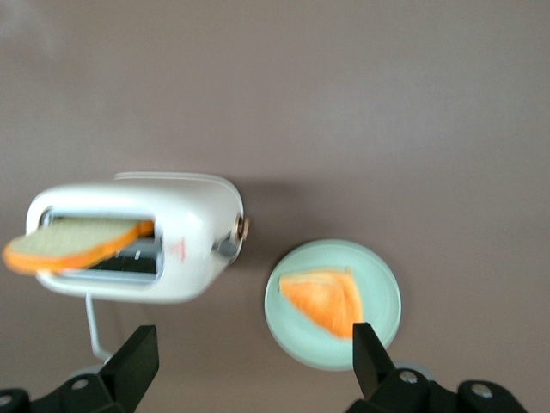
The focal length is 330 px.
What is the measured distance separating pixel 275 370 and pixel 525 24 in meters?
0.610

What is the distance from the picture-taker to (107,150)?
0.520 meters

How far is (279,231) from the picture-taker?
505 millimetres

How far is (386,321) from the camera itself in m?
0.493

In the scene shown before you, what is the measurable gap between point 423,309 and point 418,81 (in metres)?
0.330

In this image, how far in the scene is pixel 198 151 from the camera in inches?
19.76

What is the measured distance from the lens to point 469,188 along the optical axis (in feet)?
1.510

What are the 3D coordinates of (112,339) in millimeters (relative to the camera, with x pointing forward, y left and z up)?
(573, 290, -231)

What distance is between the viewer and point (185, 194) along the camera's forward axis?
0.368 m

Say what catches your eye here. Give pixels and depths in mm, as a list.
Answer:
- toaster button (243, 227): 464 mm

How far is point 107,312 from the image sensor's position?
56.6 centimetres

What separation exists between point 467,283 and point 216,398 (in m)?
0.448

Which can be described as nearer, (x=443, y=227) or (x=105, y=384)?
(x=105, y=384)

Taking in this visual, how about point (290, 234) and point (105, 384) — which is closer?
point (105, 384)

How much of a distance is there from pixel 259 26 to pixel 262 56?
4.1 centimetres

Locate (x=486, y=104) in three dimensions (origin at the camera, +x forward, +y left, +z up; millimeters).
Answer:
(441, -280, 138)

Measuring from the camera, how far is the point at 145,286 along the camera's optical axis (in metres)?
0.372

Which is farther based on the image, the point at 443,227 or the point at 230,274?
the point at 230,274
